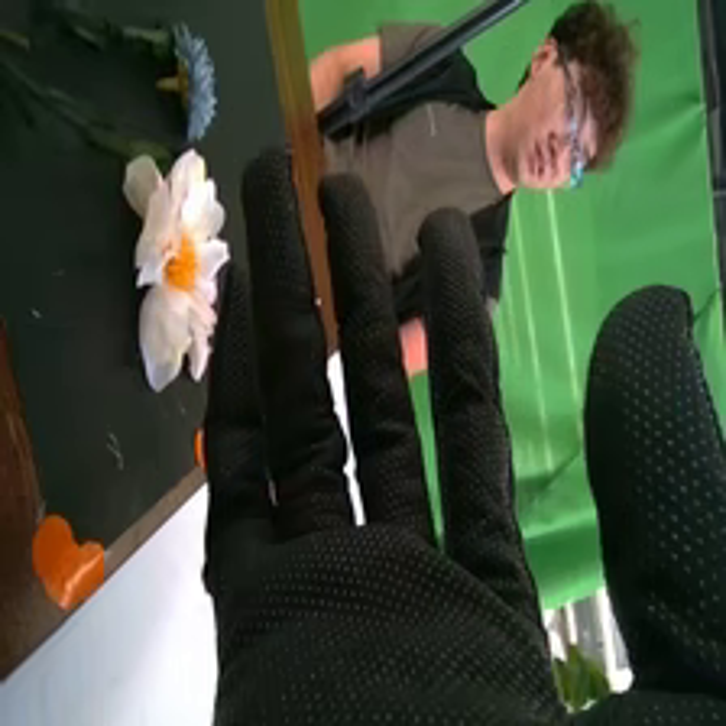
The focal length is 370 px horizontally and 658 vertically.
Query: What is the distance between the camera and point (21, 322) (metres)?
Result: 0.132
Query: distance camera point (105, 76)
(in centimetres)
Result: 18.3
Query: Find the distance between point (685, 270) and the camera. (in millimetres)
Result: 1319
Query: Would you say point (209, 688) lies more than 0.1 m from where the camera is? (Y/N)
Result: Y
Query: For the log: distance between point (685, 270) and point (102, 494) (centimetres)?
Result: 173.8
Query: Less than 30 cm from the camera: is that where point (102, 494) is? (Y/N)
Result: Y
